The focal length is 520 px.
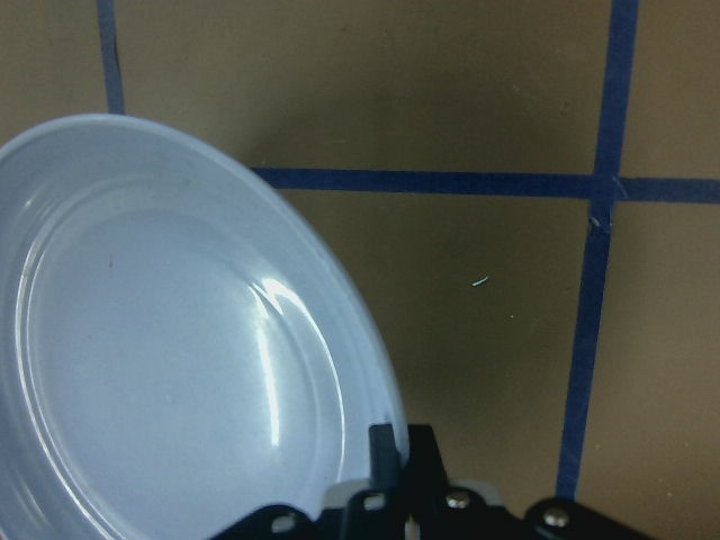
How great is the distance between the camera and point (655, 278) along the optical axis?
224 mm

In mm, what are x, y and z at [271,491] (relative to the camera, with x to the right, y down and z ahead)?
(-34, 82, 194)

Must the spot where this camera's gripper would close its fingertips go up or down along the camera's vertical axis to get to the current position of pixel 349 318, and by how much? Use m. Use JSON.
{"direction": "up", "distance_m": 0.041}

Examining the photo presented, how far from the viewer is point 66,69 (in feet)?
0.900

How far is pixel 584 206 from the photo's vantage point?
0.735ft

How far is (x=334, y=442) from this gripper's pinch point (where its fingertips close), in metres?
0.034

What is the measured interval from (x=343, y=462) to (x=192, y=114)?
0.599 feet

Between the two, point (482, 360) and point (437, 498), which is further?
point (482, 360)

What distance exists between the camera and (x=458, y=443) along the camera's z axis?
0.266m

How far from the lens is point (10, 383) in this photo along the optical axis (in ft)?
0.670

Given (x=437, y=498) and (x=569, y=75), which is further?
(x=569, y=75)

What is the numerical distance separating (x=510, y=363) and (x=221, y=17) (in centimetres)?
21.3

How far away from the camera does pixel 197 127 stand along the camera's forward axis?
26.3cm

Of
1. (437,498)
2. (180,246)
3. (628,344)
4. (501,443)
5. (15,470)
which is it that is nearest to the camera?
(437,498)

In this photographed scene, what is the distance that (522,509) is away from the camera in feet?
0.871

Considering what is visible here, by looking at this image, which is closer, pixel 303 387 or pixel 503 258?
pixel 303 387

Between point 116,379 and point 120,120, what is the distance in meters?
0.097

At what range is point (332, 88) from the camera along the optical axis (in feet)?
0.788

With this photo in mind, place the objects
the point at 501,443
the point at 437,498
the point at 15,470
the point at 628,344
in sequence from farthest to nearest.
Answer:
the point at 501,443 → the point at 628,344 → the point at 15,470 → the point at 437,498

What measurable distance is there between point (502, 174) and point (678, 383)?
0.398ft

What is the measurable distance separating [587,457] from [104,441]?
0.215 metres

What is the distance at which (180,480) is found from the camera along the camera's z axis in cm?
20.2

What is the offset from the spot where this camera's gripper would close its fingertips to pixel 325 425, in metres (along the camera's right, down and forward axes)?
(-0.025, -0.002, 0.026)

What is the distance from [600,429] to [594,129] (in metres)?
0.137

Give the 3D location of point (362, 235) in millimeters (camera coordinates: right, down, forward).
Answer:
(0, -17, 253)

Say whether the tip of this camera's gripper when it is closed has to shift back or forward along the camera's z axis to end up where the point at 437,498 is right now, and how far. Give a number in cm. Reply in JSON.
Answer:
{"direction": "back", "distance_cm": 4.5}

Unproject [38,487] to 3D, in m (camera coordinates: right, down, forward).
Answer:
(-0.130, 0.087, 0.208)
